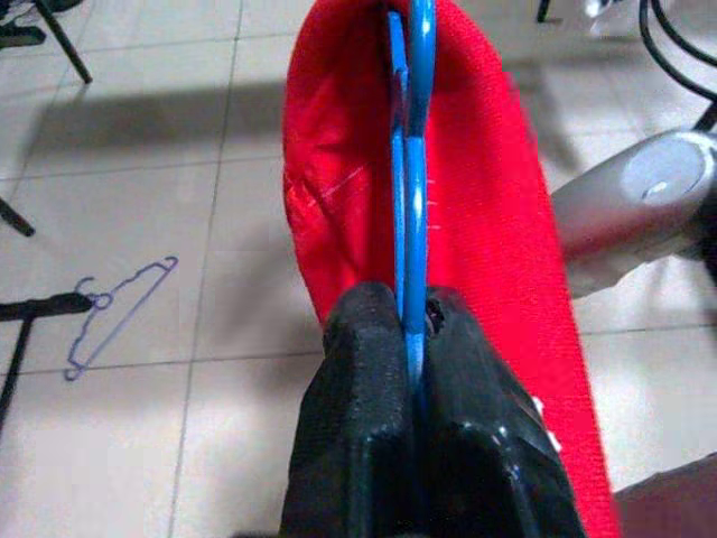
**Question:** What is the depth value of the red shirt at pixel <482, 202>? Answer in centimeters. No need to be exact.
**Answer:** 12 centimeters

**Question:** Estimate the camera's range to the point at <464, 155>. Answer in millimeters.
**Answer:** 128 millimeters

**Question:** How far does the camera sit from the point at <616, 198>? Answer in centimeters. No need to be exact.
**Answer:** 32 centimeters

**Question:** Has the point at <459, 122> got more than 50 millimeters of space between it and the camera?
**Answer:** Yes

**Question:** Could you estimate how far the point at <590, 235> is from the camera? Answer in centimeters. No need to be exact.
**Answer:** 34 centimeters

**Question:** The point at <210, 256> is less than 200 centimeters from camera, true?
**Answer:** Yes

